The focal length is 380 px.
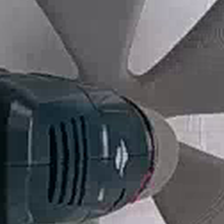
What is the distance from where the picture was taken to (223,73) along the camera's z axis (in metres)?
0.27

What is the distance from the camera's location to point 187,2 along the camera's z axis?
364 mm

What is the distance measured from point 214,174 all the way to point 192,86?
2.73 inches

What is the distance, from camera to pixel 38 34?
0.35 m

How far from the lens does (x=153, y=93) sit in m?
0.28

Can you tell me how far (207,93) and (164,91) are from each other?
29 millimetres

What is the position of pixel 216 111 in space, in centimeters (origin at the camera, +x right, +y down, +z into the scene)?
(7.3, 0.0, 28.0)

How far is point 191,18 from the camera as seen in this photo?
0.37 m

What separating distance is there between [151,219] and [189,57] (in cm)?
20.5

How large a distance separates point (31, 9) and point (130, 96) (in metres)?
0.13

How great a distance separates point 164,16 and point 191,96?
0.375 feet

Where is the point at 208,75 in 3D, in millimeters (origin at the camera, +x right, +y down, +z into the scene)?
(65, -24, 271)

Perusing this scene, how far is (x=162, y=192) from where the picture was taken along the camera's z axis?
297 millimetres

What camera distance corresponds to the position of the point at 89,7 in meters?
0.26

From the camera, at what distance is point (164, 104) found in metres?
0.29

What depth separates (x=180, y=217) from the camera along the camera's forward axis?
0.30 m

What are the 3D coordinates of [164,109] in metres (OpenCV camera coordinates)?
(0.038, -0.001, 0.289)
